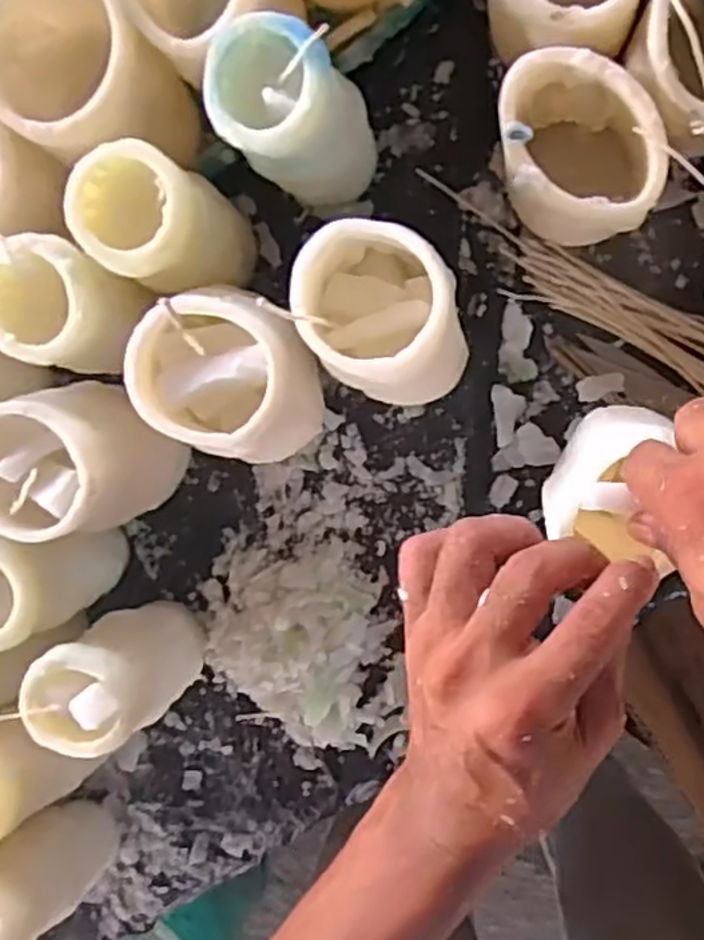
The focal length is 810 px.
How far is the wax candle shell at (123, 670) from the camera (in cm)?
40.8
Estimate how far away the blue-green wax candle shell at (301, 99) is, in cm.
36.2
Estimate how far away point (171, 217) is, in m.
0.34
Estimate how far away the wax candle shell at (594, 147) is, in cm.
37.2
